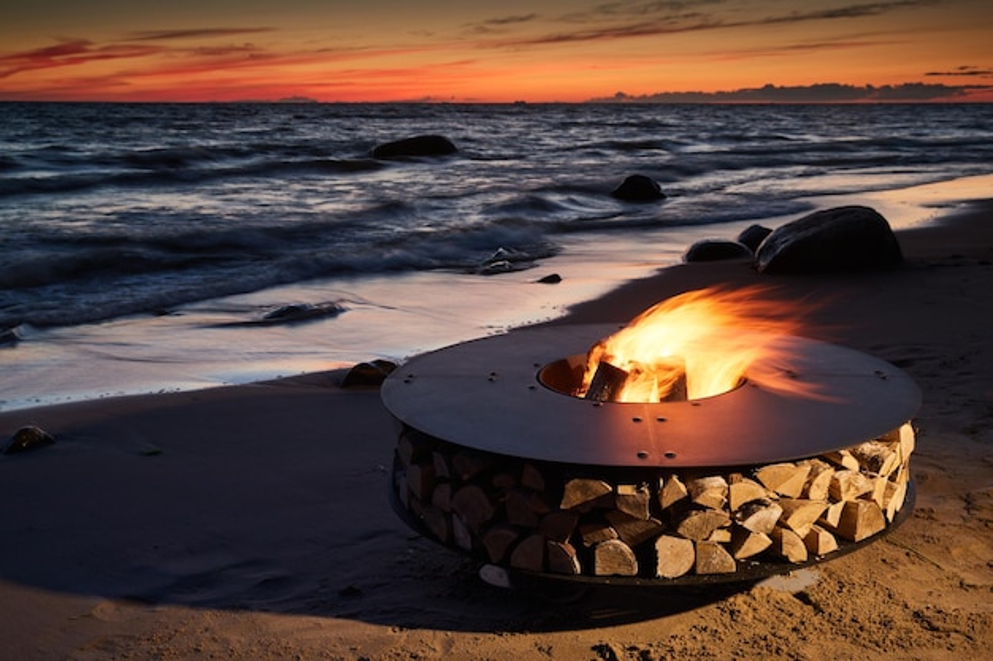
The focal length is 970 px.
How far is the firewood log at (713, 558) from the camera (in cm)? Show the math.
Endpoints: (695, 563), (736, 563)
Actual size: about 14.8 cm
Apparent size = 736 - 695 = 41 px
Distance from the camera = focal length * actual size / apparent size = 970 * 14.8 / 41 = 350.1 cm
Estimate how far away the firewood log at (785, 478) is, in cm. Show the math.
Endpoints: (753, 473), (805, 483)
Actual size: about 19.3 cm
Apparent size = sqrt((805 - 753)^2 + (483 - 473)^2) = 53 px
Distance from the camera = focal length * actual size / apparent size = 970 * 19.3 / 53 = 353.2 cm
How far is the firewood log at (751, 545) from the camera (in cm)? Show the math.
Endpoints: (730, 542), (772, 542)
Actual size: about 15.1 cm
Apparent size = 772 - 730 = 42 px
Distance from the camera = focal length * actual size / apparent size = 970 * 15.1 / 42 = 348.7 cm
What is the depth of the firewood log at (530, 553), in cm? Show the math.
Endpoints: (533, 534), (532, 571)
Actual size: about 13.8 cm
Apparent size = sqrt((533 - 532)^2 + (571 - 534)^2) = 37 px
Distance from the camera = focal length * actual size / apparent size = 970 * 13.8 / 37 = 361.8 cm
